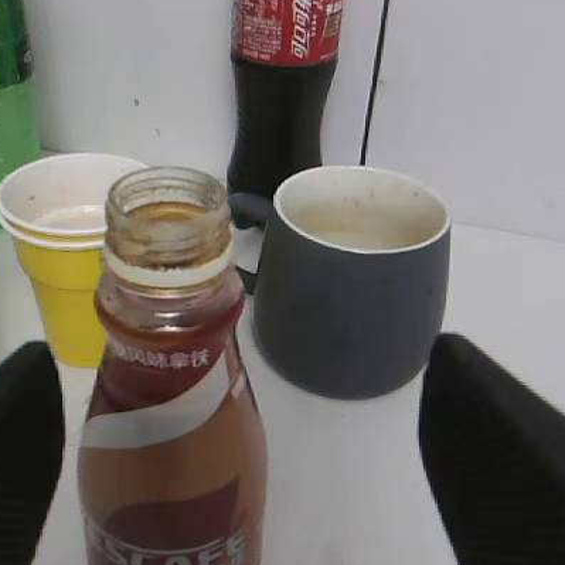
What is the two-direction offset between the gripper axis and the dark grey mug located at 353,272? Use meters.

0.045 m to the right, 0.049 m down

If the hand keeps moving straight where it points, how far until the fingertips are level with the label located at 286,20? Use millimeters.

266 mm

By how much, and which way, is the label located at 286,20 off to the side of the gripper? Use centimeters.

2.5 cm to the right

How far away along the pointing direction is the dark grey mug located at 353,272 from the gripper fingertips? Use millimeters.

147 mm

